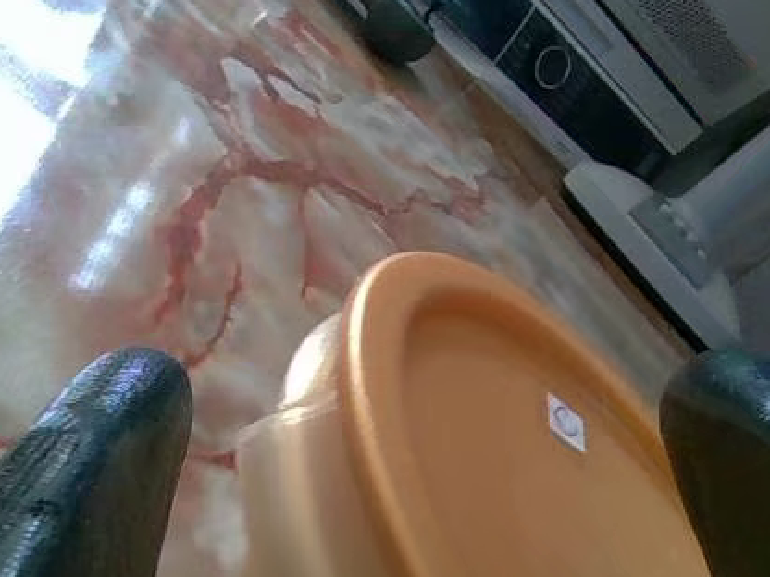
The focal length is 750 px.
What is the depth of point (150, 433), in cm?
8.8
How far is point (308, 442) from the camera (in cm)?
9.6
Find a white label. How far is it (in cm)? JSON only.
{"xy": [567, 426], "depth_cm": 17.1}
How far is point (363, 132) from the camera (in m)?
0.401
